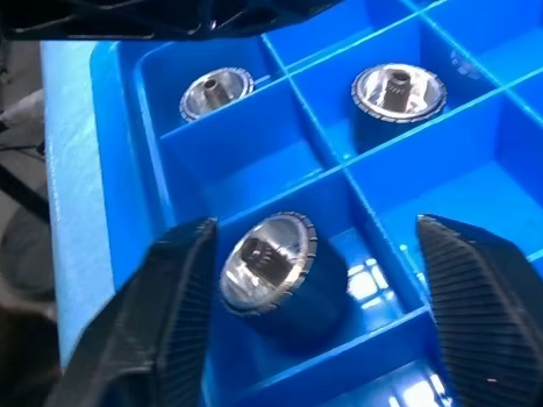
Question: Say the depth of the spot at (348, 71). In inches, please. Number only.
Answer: 7.0

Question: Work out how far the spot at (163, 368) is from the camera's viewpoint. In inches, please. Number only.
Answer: 2.5

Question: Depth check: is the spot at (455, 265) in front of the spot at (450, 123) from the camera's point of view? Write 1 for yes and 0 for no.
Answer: 1

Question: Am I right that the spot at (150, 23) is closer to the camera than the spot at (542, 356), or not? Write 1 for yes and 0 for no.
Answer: 0

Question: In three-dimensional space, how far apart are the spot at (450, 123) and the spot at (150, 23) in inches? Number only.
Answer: 3.7

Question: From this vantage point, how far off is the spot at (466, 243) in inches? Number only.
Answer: 3.2

